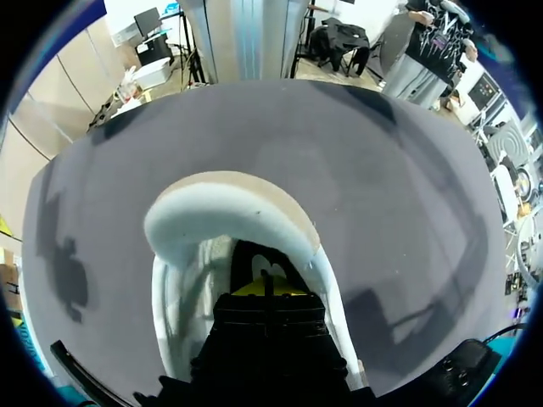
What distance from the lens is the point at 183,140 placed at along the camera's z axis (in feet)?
0.607

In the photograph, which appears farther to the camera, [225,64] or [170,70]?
[170,70]

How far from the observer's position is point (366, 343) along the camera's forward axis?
0.121 meters

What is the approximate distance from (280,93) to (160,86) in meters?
2.099

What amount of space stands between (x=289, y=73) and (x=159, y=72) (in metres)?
1.668

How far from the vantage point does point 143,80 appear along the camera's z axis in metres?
1.227

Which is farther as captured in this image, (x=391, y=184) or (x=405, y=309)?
(x=391, y=184)

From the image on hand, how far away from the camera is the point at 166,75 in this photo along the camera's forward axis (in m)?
1.366

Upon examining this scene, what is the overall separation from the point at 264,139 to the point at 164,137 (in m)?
0.129

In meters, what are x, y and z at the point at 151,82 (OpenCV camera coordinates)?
(-1.336, -1.411, 1.311)

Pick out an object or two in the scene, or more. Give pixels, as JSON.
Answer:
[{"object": "dark insole", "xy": [254, 261]}, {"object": "padded heel collar", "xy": [225, 212]}]

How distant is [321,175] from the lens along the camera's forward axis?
17.5 centimetres

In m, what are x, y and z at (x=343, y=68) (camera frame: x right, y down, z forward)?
(0.863, -1.646, 1.505)

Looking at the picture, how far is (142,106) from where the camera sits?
0.210 metres

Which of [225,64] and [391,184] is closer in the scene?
[391,184]

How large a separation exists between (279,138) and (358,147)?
9.7 cm

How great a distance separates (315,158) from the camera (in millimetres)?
182

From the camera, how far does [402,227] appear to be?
16.1 cm
